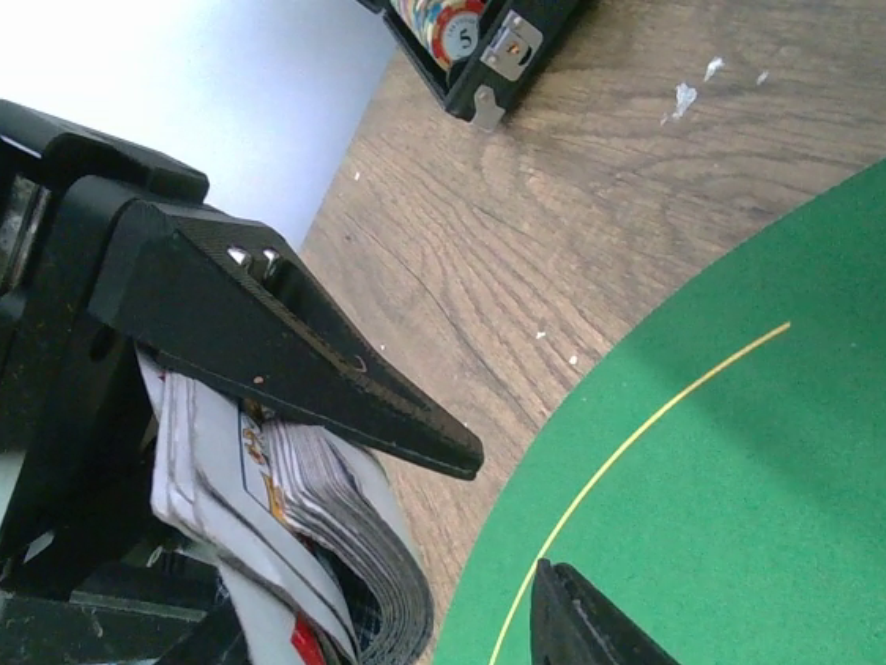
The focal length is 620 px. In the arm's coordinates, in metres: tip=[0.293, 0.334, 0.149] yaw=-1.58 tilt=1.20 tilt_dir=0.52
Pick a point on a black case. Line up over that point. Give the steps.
Black case: pixel (483, 87)
Spot straight below the gripper: (418, 600)
Error right in the picture ≈ -0.070 m (measured parallel to the ground, though from here the point appears right of the landing spot)
Error up in the picture ≈ 0.277 m
Picture right, in the arm's axes = (cos(yaw), sin(yaw)) = (cos(-1.58), sin(-1.58)) = (-0.009, -1.000)
Picture up, in the arm's axes = (-sin(yaw), cos(yaw)) = (1.000, -0.009)
Move = error right × picture right + error up × picture up = -0.070 × (-0.009, -1.000) + 0.277 × (1.000, -0.009) = (0.278, 0.068) m
Target = tip + move = (0.293, 0.334) + (0.278, 0.068) = (0.571, 0.402) m
Distance to move = √(0.278² + 0.068²) = 0.286 m
Lined up before moving (within 0.02 m)? 0.286 ≥ 0.02, so no
